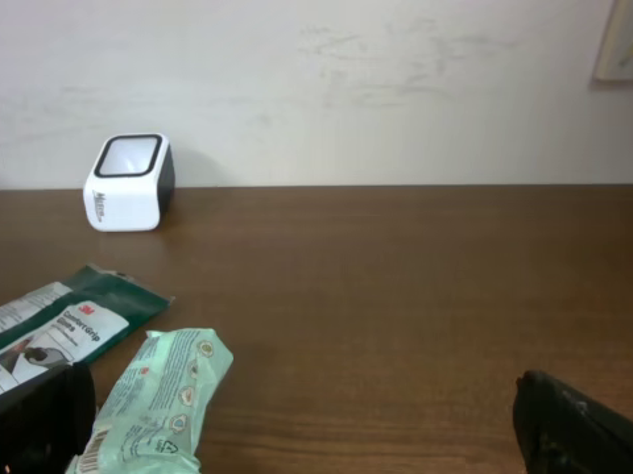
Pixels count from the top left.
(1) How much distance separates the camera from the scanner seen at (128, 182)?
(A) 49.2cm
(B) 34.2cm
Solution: (A)
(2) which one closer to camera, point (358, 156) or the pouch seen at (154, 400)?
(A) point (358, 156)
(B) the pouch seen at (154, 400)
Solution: (B)
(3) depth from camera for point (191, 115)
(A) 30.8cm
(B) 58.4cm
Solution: (B)
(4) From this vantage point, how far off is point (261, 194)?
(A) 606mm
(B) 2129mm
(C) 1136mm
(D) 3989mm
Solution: (A)
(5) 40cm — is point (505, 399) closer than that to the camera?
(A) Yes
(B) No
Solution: (A)
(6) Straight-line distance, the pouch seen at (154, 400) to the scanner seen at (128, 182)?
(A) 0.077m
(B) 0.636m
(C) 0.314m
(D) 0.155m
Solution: (C)
